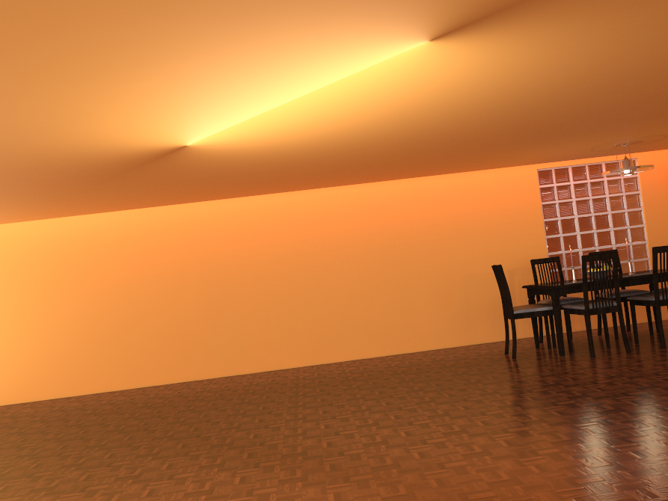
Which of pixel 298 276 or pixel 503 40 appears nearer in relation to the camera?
pixel 503 40

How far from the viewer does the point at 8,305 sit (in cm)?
656

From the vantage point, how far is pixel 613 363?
15.7 feet

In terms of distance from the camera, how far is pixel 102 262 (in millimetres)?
6617

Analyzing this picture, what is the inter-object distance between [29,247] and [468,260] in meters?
4.39

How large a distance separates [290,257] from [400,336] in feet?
4.51

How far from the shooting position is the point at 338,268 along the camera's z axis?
6.72 meters

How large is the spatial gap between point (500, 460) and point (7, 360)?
5.38 metres

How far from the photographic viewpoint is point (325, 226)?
673 cm

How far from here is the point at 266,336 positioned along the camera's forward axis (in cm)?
666

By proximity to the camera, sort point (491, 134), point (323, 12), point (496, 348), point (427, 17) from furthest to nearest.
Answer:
1. point (496, 348)
2. point (491, 134)
3. point (427, 17)
4. point (323, 12)

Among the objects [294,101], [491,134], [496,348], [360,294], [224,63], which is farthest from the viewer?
[360,294]

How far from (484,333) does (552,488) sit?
4.37 meters

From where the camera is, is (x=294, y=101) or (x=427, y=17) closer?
(x=427, y=17)

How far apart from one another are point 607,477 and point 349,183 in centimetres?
411

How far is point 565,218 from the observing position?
6.86 meters

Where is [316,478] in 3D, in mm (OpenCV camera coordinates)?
(-76, 1014, 2940)

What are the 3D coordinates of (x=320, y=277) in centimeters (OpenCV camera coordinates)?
(-14, 27, 671)

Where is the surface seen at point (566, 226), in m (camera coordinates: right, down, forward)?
(2.42, -0.25, 6.86)

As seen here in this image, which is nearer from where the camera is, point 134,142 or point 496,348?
point 134,142

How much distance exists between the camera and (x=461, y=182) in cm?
681

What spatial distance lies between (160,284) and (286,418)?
2.84 m

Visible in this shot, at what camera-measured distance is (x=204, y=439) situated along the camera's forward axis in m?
3.98
